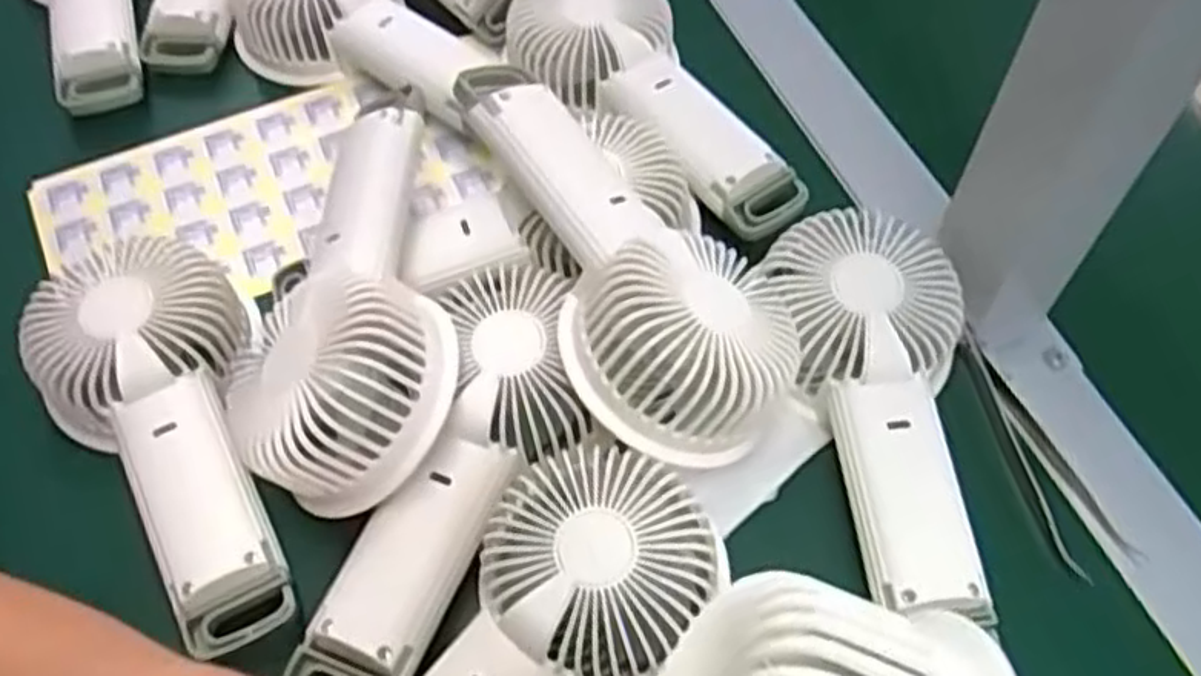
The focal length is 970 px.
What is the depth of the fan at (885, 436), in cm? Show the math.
Opposite edges: (847, 207), (989, 628)
True span ≈ 17.0 cm
Apparent span = √((989 − 847)² + (628 − 207)²) = 444 px
Distance = focal length × true span / apparent span = 970 × 17.0 / 444 = 37.1 cm
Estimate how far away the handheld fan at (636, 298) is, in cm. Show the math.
Opposite edges: (455, 90), (792, 383)
True span ≈ 17.4 cm
Apparent span = √((792 − 455)² + (383 − 90)²) = 447 px
Distance = focal length × true span / apparent span = 970 × 17.4 / 447 = 37.8 cm
